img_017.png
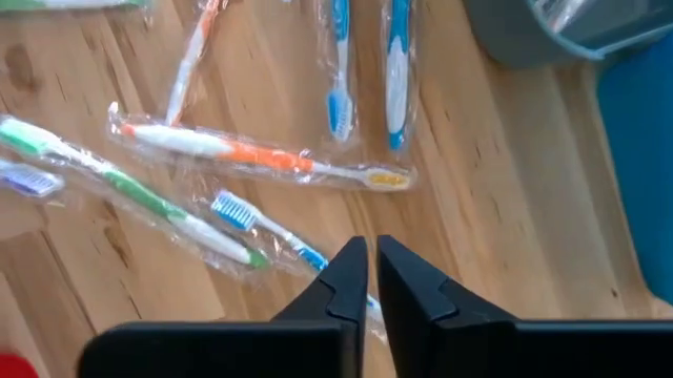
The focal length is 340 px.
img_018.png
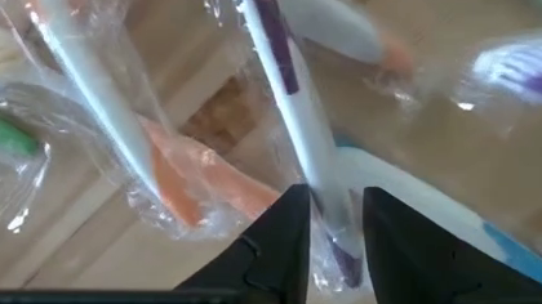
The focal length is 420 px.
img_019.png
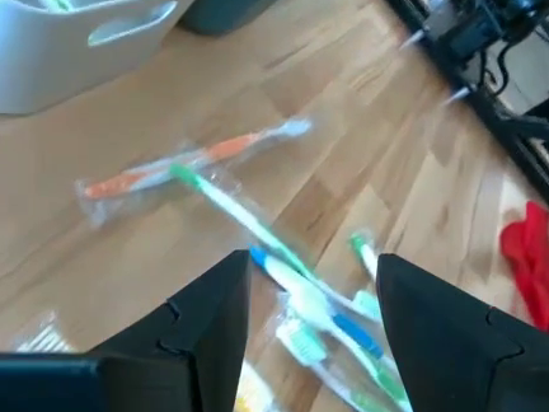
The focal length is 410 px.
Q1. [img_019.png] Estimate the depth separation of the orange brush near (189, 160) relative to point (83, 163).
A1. 3.9cm

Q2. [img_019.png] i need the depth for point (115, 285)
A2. 20.0cm

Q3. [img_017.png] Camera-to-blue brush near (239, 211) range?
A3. 22.2cm

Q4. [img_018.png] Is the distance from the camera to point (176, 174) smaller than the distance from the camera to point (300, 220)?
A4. no

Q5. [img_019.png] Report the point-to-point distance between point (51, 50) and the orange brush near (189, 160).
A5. 10.1cm

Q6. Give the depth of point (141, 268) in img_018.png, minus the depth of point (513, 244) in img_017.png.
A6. -8.5cm

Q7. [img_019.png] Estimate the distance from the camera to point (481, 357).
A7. 6.0cm

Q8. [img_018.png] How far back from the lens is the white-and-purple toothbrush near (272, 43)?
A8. 11.1cm

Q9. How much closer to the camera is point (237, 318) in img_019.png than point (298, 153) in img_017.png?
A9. 13.7cm

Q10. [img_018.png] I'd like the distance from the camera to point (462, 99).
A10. 11.9cm

